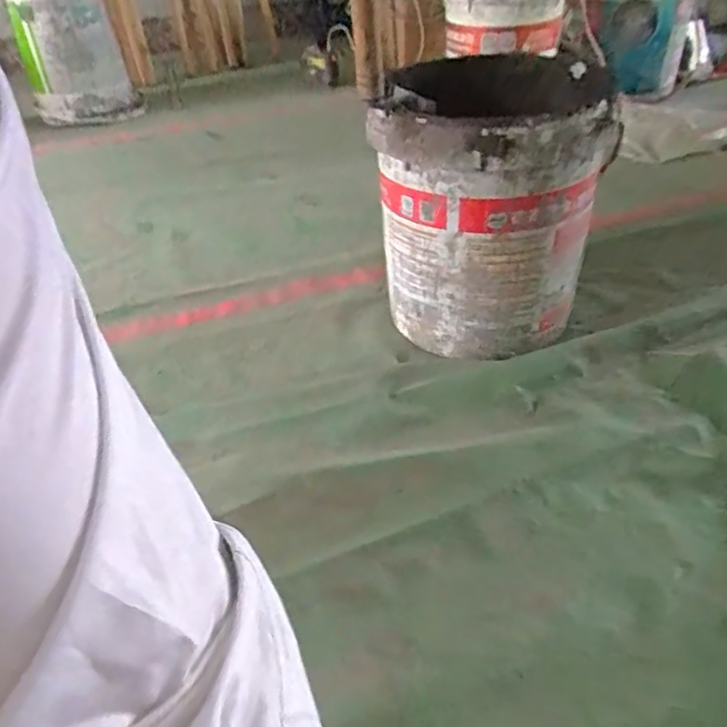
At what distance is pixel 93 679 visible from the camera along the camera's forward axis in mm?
175

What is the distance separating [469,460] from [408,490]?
0.268 feet

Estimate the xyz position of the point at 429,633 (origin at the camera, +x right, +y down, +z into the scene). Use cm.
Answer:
(6.1, 25.1, 57.5)

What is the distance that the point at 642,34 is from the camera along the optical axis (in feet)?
6.863

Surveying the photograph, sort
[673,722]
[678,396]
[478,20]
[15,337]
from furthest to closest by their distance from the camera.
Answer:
1. [478,20]
2. [678,396]
3. [673,722]
4. [15,337]

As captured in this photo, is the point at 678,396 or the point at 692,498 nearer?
the point at 692,498

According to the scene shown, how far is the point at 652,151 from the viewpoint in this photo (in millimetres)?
1483

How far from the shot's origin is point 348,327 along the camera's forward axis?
0.980 meters

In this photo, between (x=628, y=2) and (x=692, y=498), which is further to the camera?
(x=628, y=2)

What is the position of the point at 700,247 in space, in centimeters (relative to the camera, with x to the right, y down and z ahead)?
(69.6, -23.9, 127.7)

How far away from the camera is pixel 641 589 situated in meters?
0.594

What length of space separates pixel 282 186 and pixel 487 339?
2.390 feet

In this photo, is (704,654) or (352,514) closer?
(704,654)

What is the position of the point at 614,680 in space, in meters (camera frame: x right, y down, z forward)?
(0.213, 0.270, 0.525)

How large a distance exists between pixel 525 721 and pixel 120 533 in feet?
1.503

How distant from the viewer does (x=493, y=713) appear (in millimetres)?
512

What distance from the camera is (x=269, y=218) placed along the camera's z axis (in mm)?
1325

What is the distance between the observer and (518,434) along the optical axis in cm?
75.3

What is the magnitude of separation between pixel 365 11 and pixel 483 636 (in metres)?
0.623

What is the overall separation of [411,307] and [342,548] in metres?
0.384

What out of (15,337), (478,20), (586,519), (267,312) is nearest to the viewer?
(15,337)

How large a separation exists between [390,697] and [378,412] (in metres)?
0.353

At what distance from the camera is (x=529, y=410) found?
0.812 m
